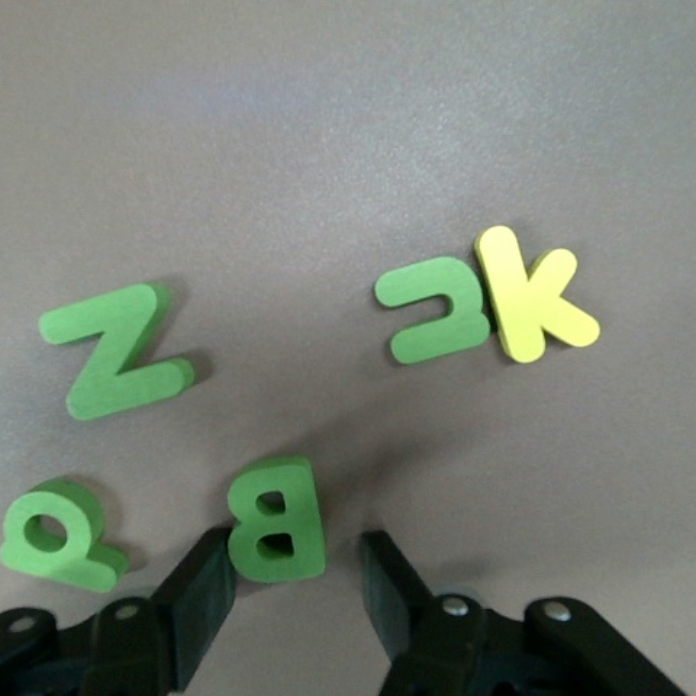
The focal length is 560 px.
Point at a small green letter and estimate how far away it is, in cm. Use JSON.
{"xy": [276, 540], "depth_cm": 15.0}
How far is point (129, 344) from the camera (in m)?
0.139
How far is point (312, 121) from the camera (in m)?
0.137
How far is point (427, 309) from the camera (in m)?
0.141
